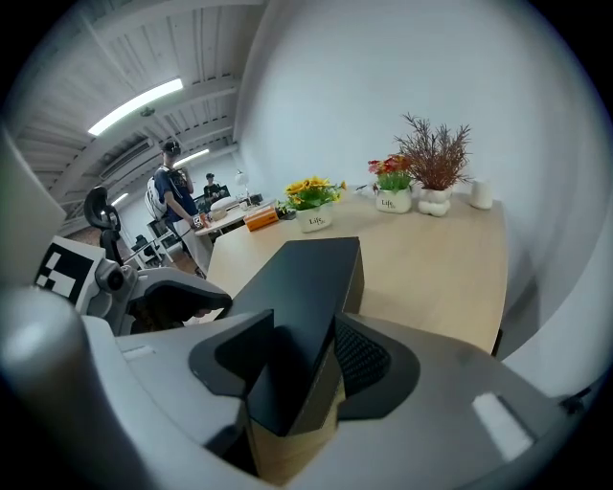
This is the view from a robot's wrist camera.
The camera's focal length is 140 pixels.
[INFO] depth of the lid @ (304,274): 13.8 cm
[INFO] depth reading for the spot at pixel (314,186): 42.5 cm
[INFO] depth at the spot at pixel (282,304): 11.9 cm
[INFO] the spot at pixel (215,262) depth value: 48.8 cm
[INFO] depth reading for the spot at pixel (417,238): 29.7 cm
